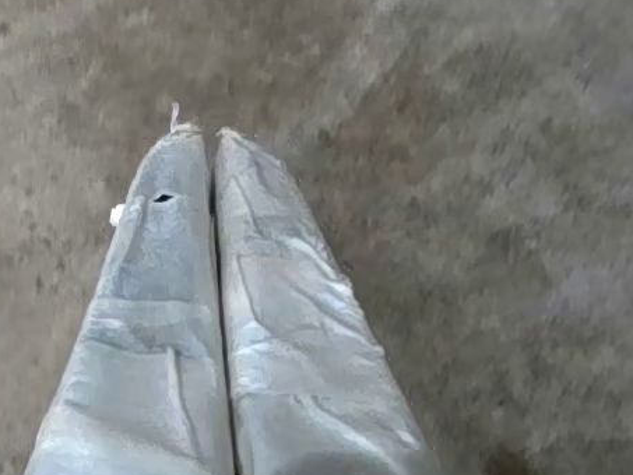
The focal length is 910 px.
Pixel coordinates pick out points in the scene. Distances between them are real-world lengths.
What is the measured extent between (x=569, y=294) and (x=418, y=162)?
0.143 metres

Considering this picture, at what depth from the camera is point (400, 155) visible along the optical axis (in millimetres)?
714

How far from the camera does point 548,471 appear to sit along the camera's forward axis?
686 mm

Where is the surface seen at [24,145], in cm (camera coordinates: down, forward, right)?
(-6.8, 65.4, -21.9)

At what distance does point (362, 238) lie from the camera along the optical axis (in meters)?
0.694

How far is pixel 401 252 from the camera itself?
698mm

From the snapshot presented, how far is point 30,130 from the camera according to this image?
2.158 ft

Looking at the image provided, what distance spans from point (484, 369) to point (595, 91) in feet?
0.781

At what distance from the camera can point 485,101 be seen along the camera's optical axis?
739 mm

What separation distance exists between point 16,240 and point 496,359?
14.07 inches

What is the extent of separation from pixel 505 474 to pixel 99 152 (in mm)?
367

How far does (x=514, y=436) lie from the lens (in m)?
0.686

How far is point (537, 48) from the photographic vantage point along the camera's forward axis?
758 millimetres

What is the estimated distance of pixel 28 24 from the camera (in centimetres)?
67.6

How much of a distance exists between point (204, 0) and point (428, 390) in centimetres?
33.9

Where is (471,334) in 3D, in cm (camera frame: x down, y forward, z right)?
(7.0, 69.5, 10.6)

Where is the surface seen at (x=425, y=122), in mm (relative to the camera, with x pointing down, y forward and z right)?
(-88, 724, 78)

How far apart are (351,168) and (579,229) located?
0.570 ft
